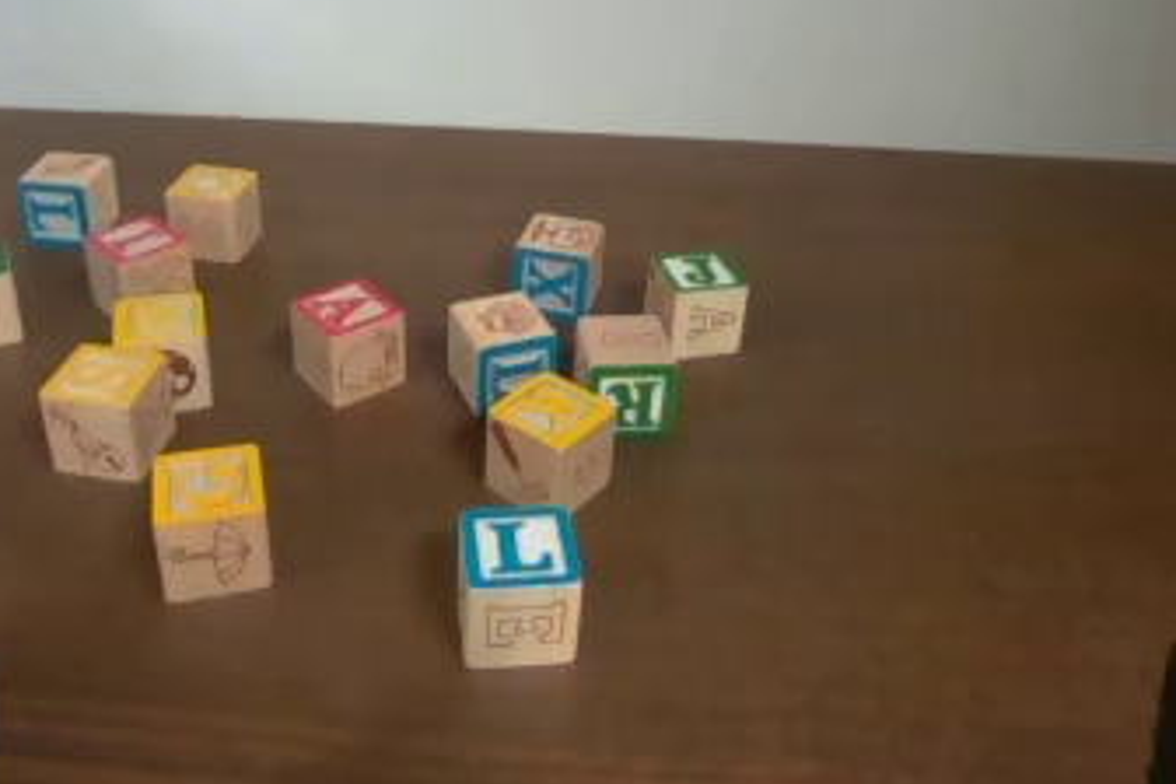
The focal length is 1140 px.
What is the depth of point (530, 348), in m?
0.40
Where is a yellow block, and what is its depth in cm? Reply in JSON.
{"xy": [208, 488], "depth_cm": 32.4}
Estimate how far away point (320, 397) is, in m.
0.41
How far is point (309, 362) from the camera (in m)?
0.41
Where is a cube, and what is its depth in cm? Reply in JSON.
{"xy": [516, 544], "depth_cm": 30.9}
